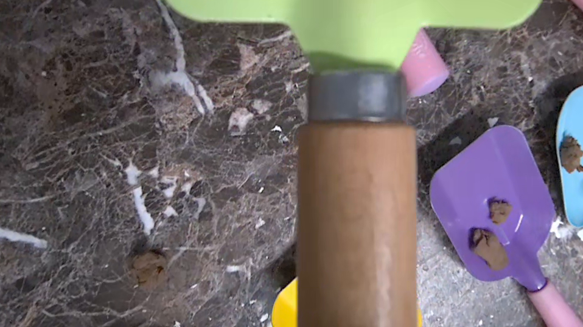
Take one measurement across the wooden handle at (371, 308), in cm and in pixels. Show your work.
Actual size ≈ 2.0 cm
Endpoints: (298, 308), (416, 308)
Size in pixels = 416 - 298 = 118 px
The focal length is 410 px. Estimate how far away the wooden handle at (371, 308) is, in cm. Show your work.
Depth = focal length · actual size / size in pixels = 410 · 2.0 / 118 = 6.9 cm
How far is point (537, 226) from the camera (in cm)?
26.3
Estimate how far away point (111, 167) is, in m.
0.234
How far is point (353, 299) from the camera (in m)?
0.068
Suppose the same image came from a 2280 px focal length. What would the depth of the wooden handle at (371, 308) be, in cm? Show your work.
Depth = focal length · actual size / size in pixels = 2280 · 2.0 / 118 = 38.6 cm
